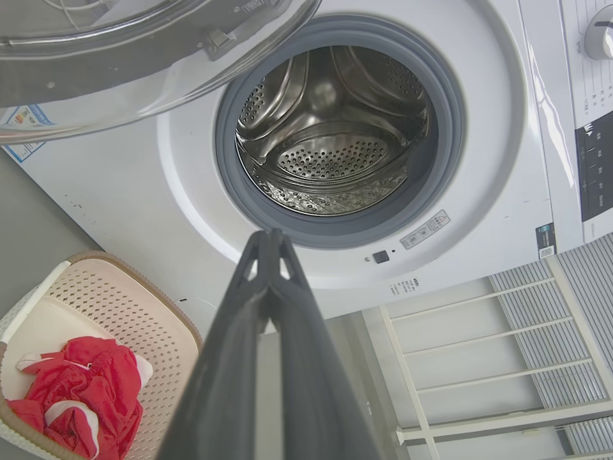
the white rack at (507, 358) distance from lens	66 inches.
the spot at pixel (156, 377) distance from lens	21 inches.
the spot at pixel (402, 421) distance from lens	70 inches.
the spot at pixel (407, 324) distance from lens	75 inches.
